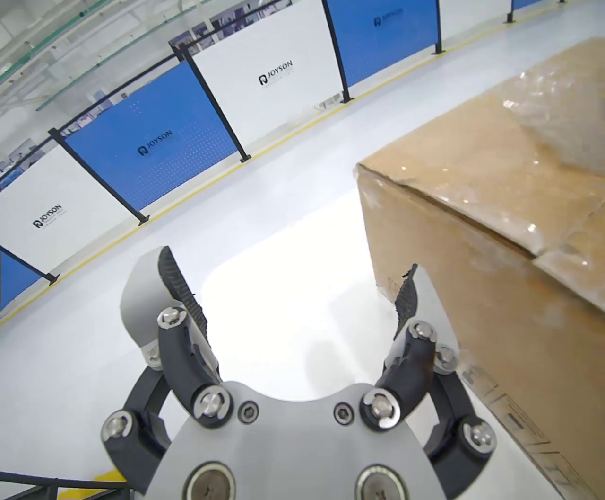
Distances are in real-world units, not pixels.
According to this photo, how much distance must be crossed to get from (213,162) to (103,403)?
228.7 centimetres

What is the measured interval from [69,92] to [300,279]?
11135 millimetres

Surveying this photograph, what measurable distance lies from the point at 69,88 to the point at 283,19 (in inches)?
377.41

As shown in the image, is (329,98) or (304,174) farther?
(329,98)

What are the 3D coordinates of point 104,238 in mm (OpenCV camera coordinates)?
(-2230, -190, 2563)

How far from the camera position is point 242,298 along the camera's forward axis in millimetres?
1281

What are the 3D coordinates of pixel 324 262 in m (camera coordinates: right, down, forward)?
(0.167, 0.038, 1.210)

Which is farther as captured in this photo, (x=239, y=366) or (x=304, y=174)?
(x=304, y=174)

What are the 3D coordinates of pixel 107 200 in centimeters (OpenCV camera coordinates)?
(-201.2, -58.1, 234.2)

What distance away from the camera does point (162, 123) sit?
2145 mm

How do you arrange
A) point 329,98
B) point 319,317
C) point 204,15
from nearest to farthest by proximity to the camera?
1. point 319,317
2. point 329,98
3. point 204,15

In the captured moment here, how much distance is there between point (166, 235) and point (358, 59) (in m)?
2.777

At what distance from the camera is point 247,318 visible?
118.3 cm

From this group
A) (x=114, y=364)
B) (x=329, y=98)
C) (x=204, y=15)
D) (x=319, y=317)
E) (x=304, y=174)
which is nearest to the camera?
(x=319, y=317)

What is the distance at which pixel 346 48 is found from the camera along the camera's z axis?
2.298 metres

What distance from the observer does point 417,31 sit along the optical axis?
2.413 metres

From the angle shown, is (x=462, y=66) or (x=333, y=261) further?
(x=462, y=66)

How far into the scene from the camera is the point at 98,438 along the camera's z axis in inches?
41.19

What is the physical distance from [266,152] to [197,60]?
101.1cm

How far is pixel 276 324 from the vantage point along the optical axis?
1.100 metres

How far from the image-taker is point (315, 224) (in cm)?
142.7

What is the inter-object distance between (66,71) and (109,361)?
10181 millimetres

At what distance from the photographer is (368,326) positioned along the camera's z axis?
0.921m
